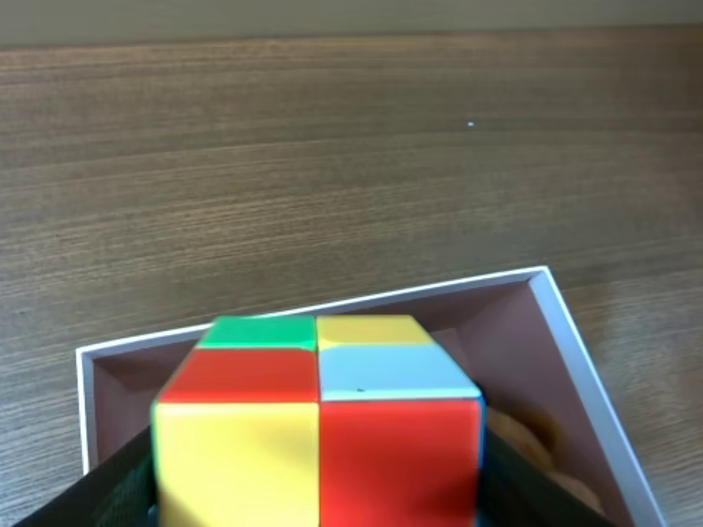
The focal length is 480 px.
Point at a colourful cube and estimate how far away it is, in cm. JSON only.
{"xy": [327, 438], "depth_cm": 7.2}
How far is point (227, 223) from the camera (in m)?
0.292
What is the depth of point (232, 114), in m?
0.326
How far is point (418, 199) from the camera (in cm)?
32.5
